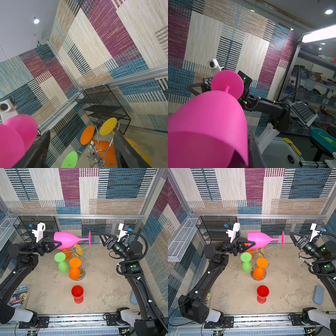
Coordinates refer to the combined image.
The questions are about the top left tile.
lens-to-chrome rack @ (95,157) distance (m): 0.273
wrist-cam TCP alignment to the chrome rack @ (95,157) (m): right 0.042, down 0.215
